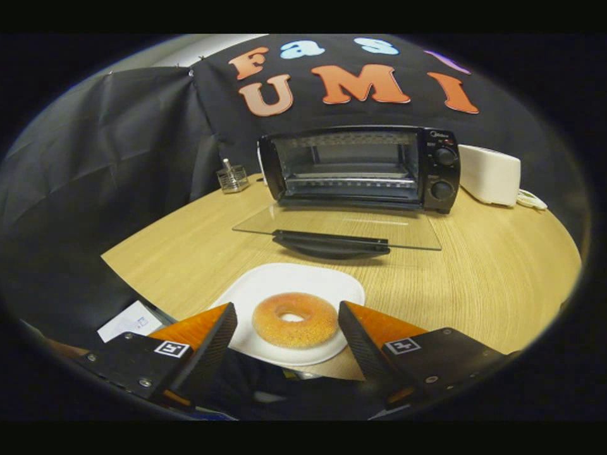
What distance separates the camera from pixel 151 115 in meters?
0.636

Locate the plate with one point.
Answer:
(282, 280)

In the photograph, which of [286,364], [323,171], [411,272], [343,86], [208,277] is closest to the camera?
[286,364]

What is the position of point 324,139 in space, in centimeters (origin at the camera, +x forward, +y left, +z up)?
(34.4, -4.1, 18.2)

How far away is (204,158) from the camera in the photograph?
0.953 metres

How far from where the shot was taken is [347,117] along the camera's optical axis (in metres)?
0.740

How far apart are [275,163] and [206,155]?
78.4 centimetres

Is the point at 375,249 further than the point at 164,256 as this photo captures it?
No

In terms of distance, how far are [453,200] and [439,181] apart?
49 millimetres

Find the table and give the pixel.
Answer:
(484, 277)

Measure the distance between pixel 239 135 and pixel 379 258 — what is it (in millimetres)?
1022

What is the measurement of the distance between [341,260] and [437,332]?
189 mm

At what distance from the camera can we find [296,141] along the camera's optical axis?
36.6cm

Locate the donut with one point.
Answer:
(294, 318)

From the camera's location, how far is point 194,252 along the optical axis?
0.342 meters

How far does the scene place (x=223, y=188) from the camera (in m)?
0.648

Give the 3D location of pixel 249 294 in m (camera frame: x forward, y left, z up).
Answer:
(0.219, 0.061, -0.088)

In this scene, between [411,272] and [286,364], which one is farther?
[411,272]

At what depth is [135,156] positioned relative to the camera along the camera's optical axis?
0.633m

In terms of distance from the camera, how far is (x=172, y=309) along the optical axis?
0.698ft
